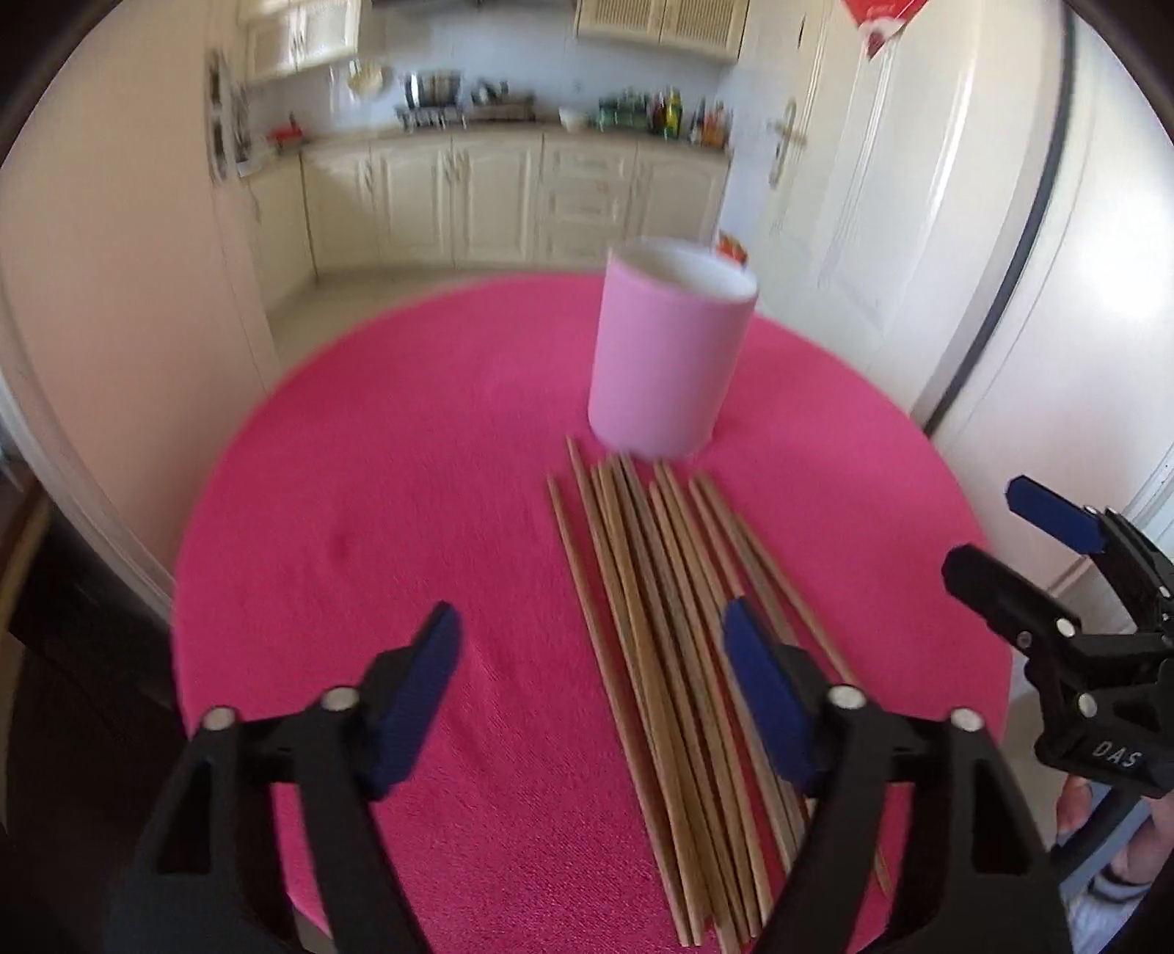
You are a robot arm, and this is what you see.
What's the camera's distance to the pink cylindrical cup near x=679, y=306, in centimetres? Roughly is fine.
19 cm

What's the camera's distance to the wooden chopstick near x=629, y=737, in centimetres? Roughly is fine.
16 cm

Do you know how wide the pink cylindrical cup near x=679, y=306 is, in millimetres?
76 mm

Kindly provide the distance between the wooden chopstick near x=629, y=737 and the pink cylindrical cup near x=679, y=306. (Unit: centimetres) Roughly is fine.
19 cm

